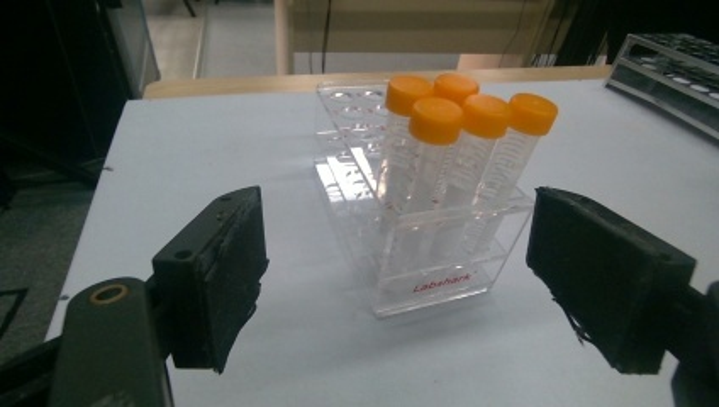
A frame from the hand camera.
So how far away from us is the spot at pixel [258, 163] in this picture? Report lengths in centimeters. 31.2 cm
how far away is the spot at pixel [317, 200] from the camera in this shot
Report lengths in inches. 11.1 in
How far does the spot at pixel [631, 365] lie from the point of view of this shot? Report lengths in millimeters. 71 mm
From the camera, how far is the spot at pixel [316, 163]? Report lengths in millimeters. 316 mm
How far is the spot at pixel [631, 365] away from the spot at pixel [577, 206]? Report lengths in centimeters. 3.4 cm
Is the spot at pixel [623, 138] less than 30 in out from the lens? yes
